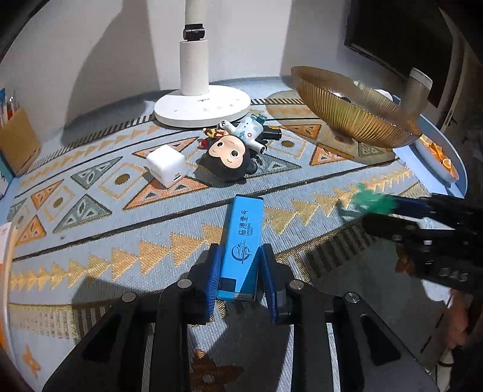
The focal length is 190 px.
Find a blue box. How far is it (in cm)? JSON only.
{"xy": [238, 274], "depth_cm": 10.9}
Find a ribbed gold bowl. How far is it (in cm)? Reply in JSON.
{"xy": [371, 118], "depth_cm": 16.7}
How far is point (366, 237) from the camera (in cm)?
14.2
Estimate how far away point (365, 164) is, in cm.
21.3
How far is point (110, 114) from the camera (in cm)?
26.5
